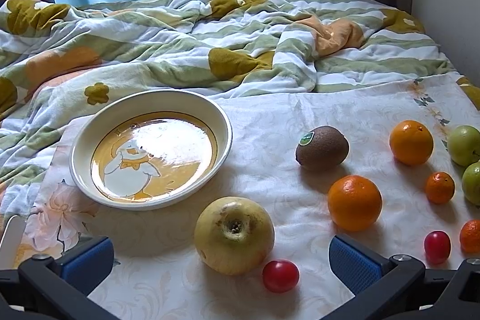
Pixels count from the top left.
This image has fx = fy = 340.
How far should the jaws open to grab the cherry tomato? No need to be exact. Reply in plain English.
About 3 cm, judging by the image.
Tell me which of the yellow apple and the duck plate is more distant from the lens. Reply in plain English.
The duck plate lies farther out.
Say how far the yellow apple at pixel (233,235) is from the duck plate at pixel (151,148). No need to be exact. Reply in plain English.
Close to 19 cm.
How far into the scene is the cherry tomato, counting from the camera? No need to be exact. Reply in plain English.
The depth is 27 cm.
